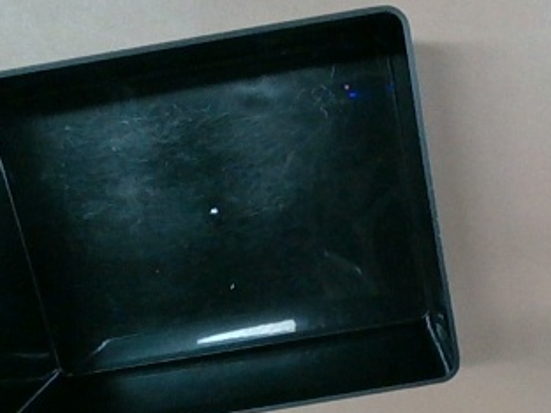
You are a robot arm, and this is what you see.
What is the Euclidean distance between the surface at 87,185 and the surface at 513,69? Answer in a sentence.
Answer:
The real-world distance between the surface at 87,185 and the surface at 513,69 is approximately 33.1 centimetres.
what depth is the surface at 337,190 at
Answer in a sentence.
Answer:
The surface at 337,190 sits 51.7 centimetres from the camera.
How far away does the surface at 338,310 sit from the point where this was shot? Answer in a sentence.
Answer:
Seen from the camera, the surface at 338,310 lies at a depth of 53.1 centimetres.
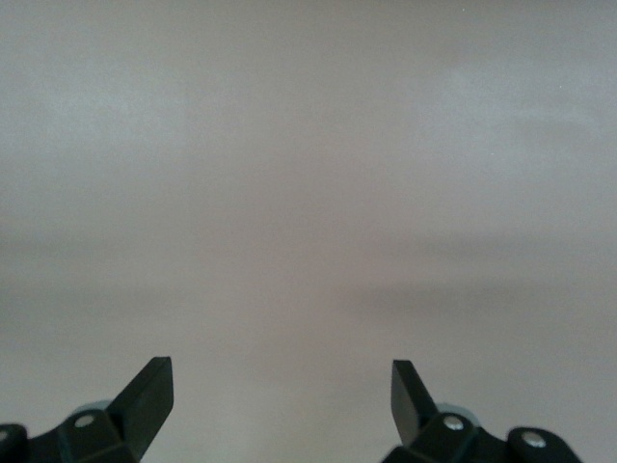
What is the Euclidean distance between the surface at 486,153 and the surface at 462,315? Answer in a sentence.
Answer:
The real-world distance between the surface at 486,153 and the surface at 462,315 is approximately 24.1 centimetres.
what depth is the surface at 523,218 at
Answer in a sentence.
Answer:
The surface at 523,218 sits 53.8 centimetres from the camera.
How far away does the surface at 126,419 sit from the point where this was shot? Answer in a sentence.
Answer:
Seen from the camera, the surface at 126,419 lies at a depth of 11.3 centimetres.
